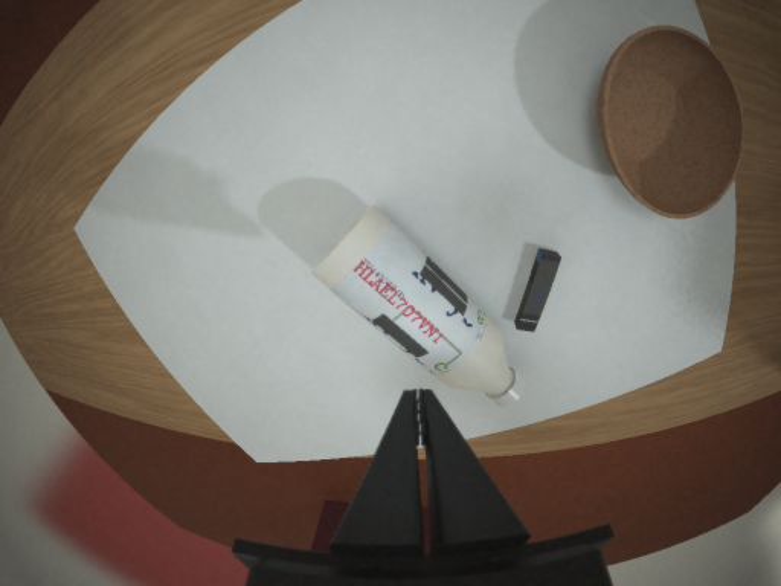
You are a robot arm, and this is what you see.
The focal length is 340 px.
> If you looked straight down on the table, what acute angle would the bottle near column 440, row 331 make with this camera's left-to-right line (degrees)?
Roughly 44 deg
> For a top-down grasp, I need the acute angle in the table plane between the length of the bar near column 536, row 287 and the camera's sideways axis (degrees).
Roughly 84 deg
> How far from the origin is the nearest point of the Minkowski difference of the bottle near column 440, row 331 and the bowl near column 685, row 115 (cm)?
Roughly 12.3 cm
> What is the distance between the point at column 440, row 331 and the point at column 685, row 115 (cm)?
Roughly 23.6 cm
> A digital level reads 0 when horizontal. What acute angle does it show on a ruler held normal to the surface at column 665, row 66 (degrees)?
Roughly 46 deg
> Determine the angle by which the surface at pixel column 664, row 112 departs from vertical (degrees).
Roughly 90 deg
